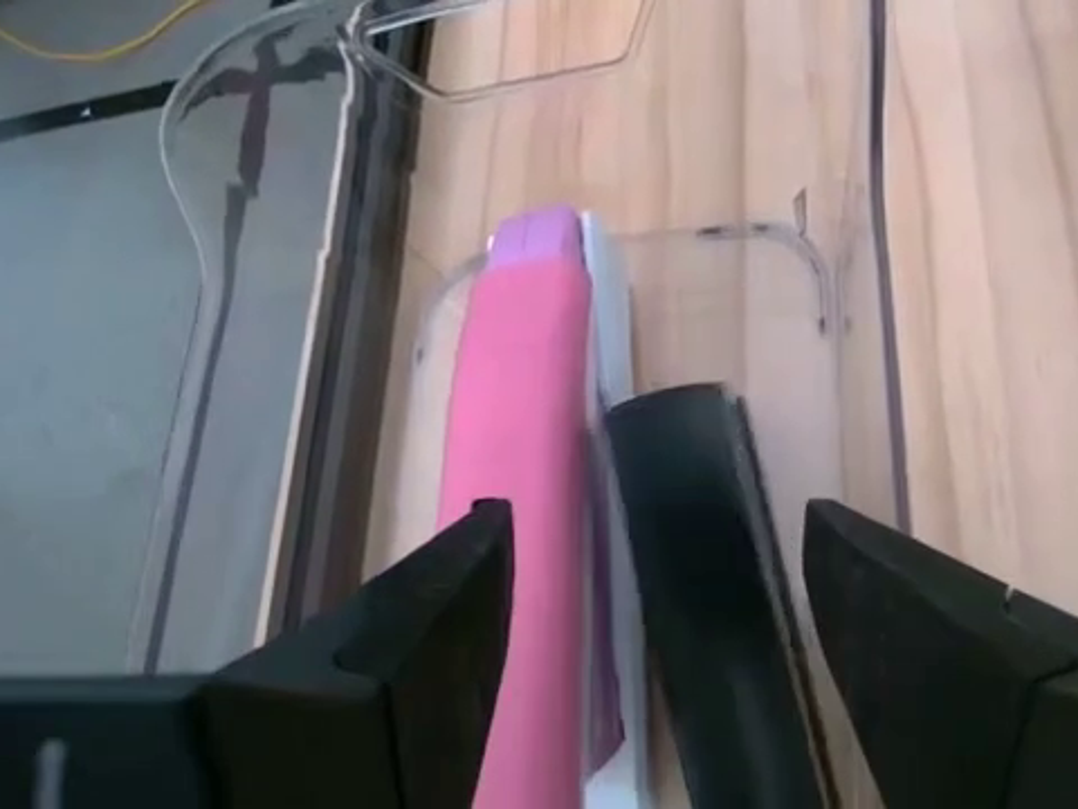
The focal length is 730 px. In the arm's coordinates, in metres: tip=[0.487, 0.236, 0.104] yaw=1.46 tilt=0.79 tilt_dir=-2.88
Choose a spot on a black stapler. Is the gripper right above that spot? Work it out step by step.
Black stapler: pixel (695, 560)
Spot straight below the gripper: (731, 582)
Error right in the picture ≈ -0.008 m
Error up in the picture ≈ 0.005 m
Picture right, in the arm's axes = (cos(yaw), sin(yaw)) = (cos(1.46), sin(1.46)) = (0.111, 0.994)
Picture up, in the arm's axes = (-sin(yaw), cos(yaw)) = (-0.994, 0.111)
Move = error right × picture right + error up × picture up = -0.008 × (0.111, 0.994) + 0.005 × (-0.994, 0.111) = (-0.006, -0.007) m
Target = tip + move = (0.487, 0.236) + (-0.006, -0.007) = (0.481, 0.229) m
Length of the move = √((-0.006)² + (-0.007)²) = 0.009 m
Lined up (within 0.02 m)? 0.009 < 0.02, so yes
